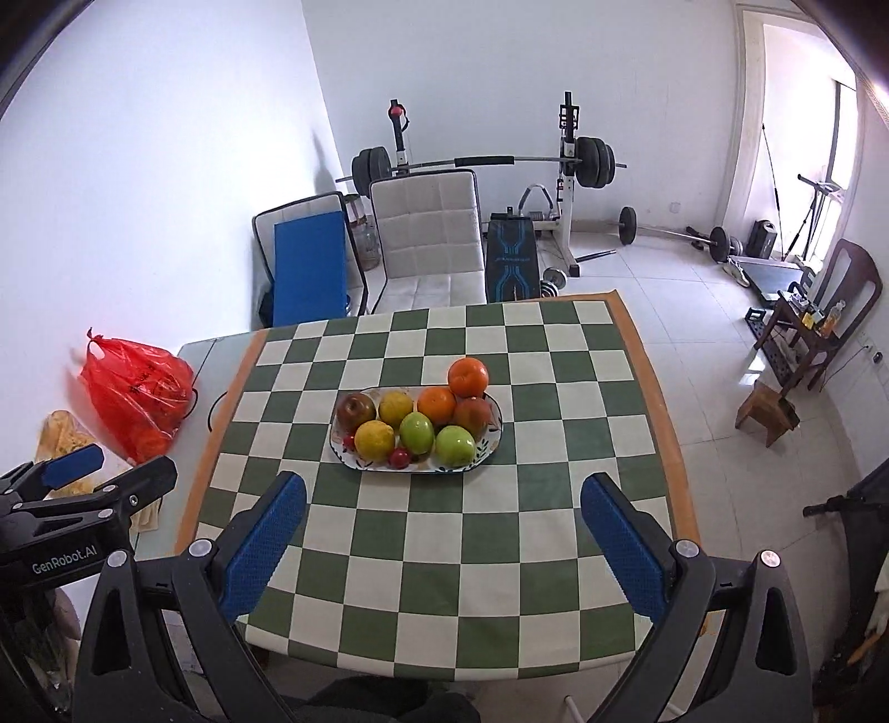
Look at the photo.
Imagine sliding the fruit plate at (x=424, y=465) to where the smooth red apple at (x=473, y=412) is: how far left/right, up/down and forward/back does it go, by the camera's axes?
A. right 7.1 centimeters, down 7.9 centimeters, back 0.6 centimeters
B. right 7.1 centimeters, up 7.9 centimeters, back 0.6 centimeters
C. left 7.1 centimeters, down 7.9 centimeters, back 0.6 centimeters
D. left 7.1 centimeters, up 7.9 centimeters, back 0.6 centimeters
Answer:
B. right 7.1 centimeters, up 7.9 centimeters, back 0.6 centimeters
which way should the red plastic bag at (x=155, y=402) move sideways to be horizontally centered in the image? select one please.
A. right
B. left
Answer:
A. right
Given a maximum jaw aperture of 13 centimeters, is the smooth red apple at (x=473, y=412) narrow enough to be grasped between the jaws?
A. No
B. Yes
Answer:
B. Yes
